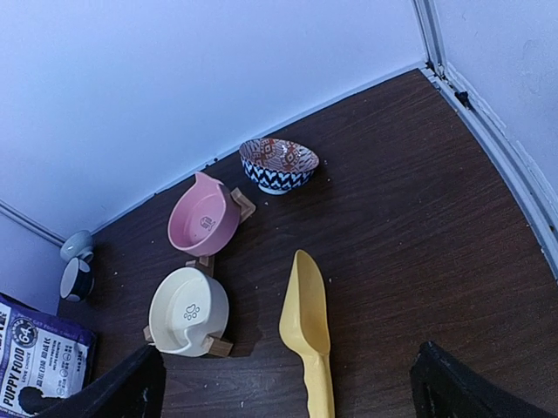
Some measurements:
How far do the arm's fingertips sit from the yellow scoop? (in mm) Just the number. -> 199
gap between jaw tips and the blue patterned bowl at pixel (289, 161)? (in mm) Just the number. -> 405
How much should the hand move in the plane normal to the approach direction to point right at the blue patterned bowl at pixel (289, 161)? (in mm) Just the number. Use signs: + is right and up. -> (7, -36)
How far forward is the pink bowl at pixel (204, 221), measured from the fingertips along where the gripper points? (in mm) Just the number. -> 367
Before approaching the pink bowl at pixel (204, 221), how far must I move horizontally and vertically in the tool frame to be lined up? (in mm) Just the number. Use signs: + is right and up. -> (-134, -128)
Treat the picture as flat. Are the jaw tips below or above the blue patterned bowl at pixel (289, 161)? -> below
